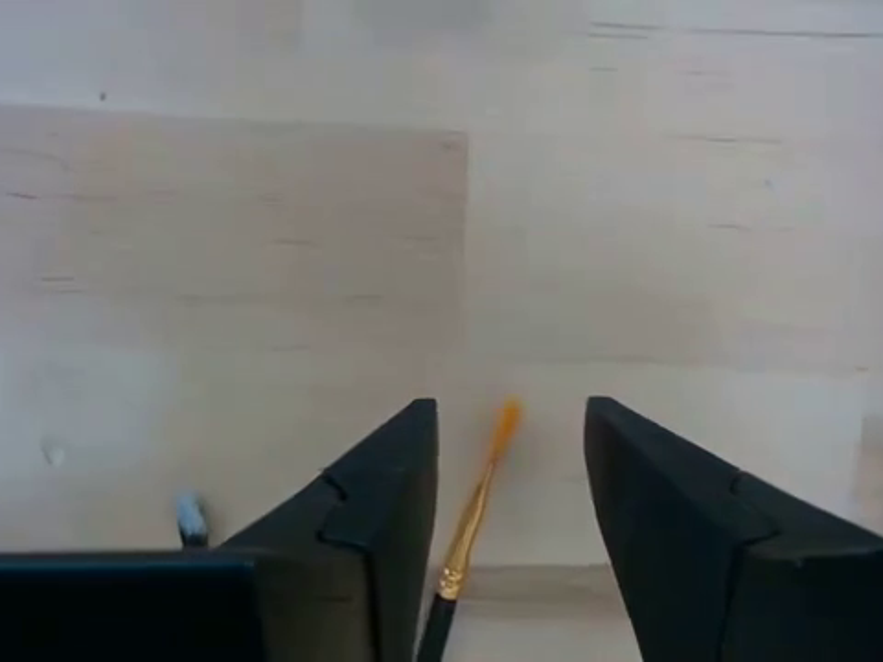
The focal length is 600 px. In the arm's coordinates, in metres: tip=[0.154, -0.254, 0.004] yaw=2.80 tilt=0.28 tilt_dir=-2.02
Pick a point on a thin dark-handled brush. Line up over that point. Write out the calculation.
Thin dark-handled brush: at (431, 631)
Where the gripper would land: (515, 408)
Offset right in the image ≈ -0.017 m
Offset up in the image ≈ -0.050 m
Image right, in the arm's axes = (cos(yaw), sin(yaw)) = (cos(2.80), sin(2.80)) = (-0.942, 0.335)
Image up, in the arm's axes = (-sin(yaw), cos(yaw)) = (-0.335, -0.942)
Move = offset right × image right + offset up × image up = -0.017 × (-0.942, 0.335) + (-0.050) × (-0.335, -0.942) = (0.033, 0.041) m
New position = tip + move = (0.154, -0.254) + (0.033, 0.041) = (0.187, -0.213) m
Distance to move = √(0.033² + 0.041²) = 0.053 m
Lined up before moving (within 0.02 m)? 0.053 ≥ 0.02, so no
